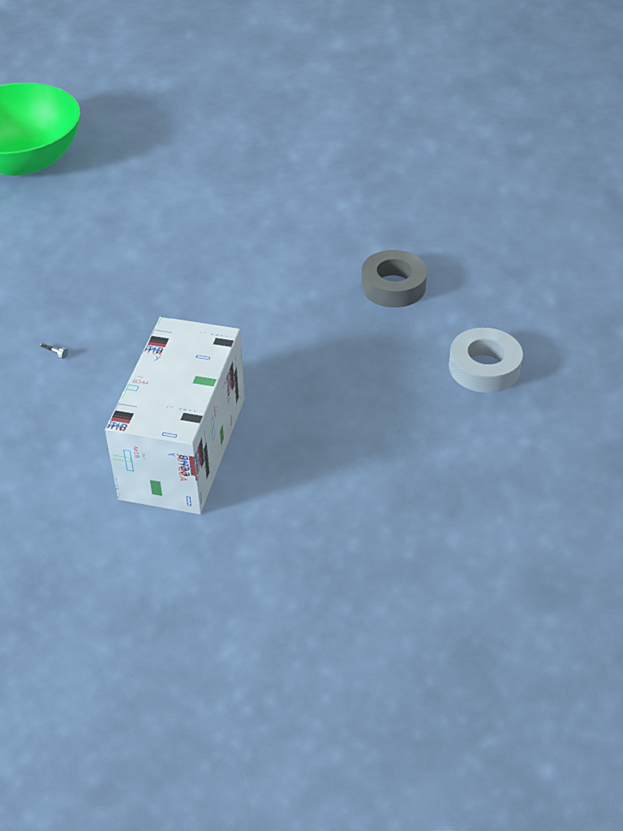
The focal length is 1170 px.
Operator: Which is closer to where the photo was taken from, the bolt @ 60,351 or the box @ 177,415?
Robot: The box
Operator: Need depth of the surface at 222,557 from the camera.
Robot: 33.7 inches
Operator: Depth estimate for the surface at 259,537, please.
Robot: 34.2 inches
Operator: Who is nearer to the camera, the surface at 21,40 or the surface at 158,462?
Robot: The surface at 158,462
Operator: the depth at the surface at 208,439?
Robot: 34.3 inches
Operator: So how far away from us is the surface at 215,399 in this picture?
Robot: 34.3 inches
